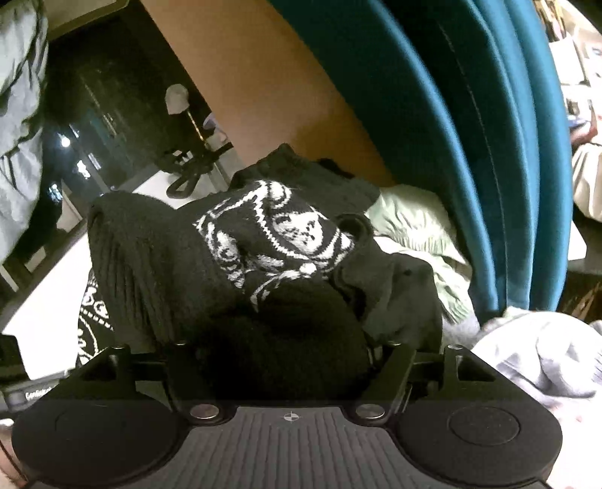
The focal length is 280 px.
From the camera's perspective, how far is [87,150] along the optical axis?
4.549ft

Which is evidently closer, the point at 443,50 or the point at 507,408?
the point at 507,408

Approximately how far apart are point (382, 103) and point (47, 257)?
179.3 centimetres

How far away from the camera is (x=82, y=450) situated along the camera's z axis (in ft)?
0.12

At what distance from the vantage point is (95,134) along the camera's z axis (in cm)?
140.0

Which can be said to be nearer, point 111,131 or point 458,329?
point 458,329

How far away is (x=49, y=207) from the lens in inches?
49.51

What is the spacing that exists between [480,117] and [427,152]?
0.06 m

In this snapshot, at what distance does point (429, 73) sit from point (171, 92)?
1853 millimetres

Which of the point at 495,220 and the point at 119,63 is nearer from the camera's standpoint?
the point at 495,220

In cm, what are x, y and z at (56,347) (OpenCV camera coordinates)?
(-122.0, 44.9, 106.2)

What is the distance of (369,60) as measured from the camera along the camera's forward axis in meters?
0.16

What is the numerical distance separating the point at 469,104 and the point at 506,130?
0.03m

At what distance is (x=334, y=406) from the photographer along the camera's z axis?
60 mm

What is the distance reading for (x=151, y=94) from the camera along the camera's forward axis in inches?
61.44

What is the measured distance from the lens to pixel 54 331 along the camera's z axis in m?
1.08

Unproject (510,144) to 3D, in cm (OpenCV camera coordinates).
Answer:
(14.8, -7.8, 13.1)
